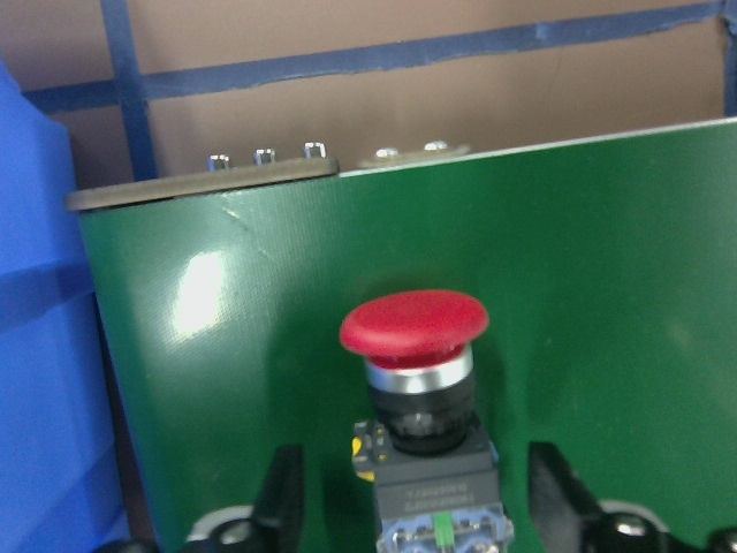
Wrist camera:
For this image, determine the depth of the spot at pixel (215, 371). 0.160 meters
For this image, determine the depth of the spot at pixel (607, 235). 0.157 meters
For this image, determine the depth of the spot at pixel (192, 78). 0.209 meters
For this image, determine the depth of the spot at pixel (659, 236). 0.158 meters
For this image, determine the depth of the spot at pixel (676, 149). 0.153 meters
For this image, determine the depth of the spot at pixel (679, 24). 0.209 meters
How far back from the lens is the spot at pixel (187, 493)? 0.165 meters
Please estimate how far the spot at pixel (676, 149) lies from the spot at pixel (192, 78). 0.172 meters
